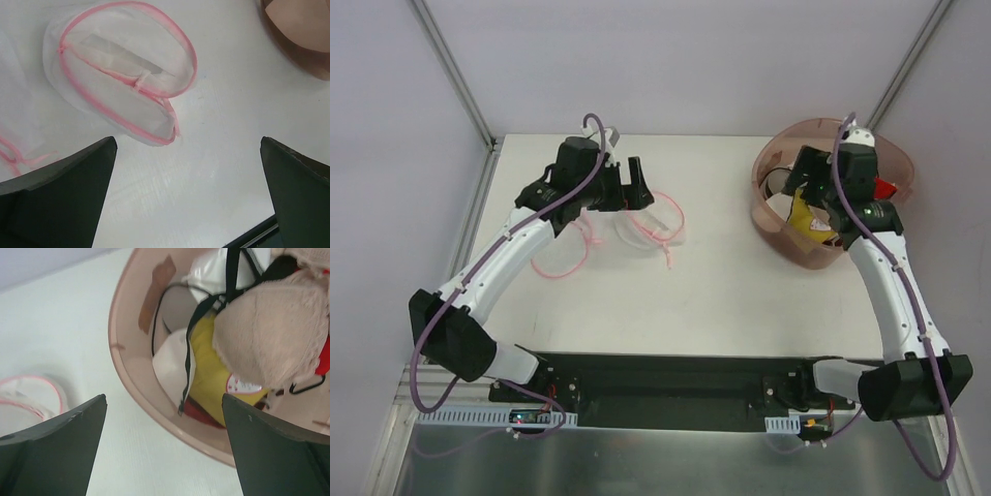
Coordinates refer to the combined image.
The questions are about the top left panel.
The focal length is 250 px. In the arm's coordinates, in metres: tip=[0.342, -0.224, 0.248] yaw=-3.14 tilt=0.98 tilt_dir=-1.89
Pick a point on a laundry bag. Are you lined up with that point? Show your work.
Laundry bag: pixel (123, 75)
Where the gripper would land if it went straight down: (120, 128)
Offset right in the image: about 0.003 m
Offset up in the image: about 0.079 m
Image right, in the arm's axes = (cos(yaw), sin(yaw)) = (cos(-3.14), sin(-3.14)) = (-1.000, -0.002)
Image up, in the arm's axes = (-sin(yaw), cos(yaw)) = (0.002, -1.000)
Move = offset right * image right + offset up * image up = 0.003 * (-1.000, -0.002) + 0.079 * (0.002, -1.000) = (-0.003, -0.079) m
New position = tip + move = (0.342, -0.224) + (-0.003, -0.079) = (0.339, -0.303) m
Length of the move = sqrt((-0.003)^2 + (-0.079)^2) = 0.079 m
Lined up (within 0.02 m)? 0.079 >= 0.02, so no
